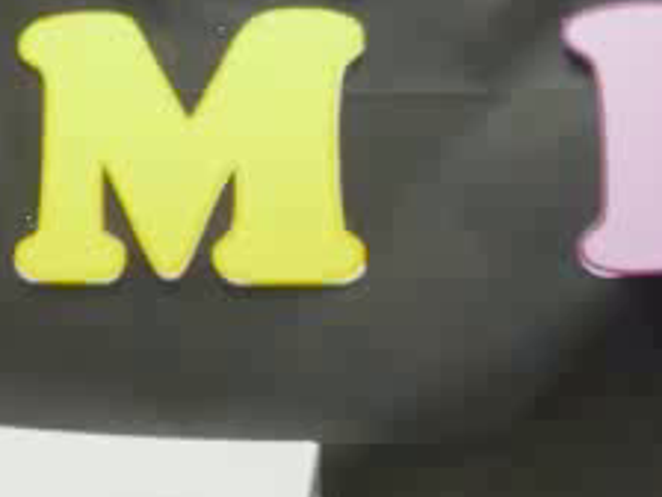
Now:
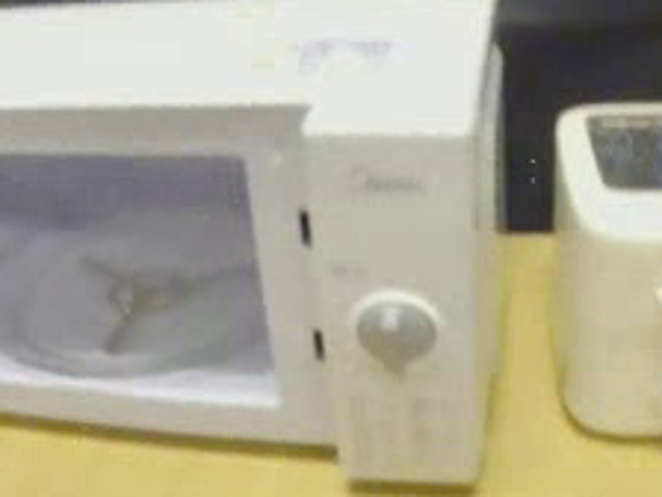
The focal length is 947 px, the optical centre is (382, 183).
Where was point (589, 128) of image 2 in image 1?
out of view
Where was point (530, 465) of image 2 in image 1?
out of view
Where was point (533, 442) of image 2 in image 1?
out of view
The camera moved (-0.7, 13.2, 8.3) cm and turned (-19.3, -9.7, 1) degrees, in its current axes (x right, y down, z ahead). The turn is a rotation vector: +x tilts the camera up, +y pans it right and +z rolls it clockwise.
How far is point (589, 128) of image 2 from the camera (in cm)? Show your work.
Match in image 1: out of view, so can't triangulate
Estimated depth ≈ 70.1 cm
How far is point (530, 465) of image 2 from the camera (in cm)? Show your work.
Match in image 1: out of view, so can't triangulate
Estimated depth ≈ 54.0 cm
